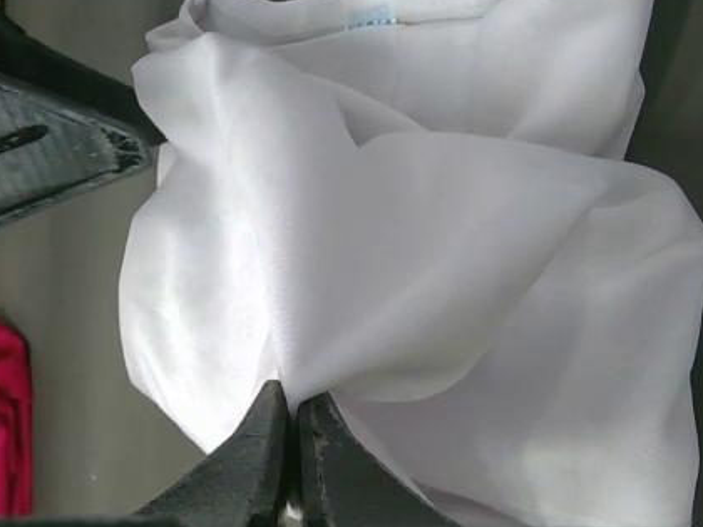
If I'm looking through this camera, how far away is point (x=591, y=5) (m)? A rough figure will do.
0.18 meters
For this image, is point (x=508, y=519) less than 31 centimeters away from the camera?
yes
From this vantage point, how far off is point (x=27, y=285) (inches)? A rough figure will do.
18 inches
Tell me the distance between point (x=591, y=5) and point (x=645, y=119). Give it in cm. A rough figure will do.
4 centimeters
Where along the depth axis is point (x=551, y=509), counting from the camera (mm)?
188 millimeters
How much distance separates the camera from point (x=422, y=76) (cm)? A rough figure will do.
23 centimeters
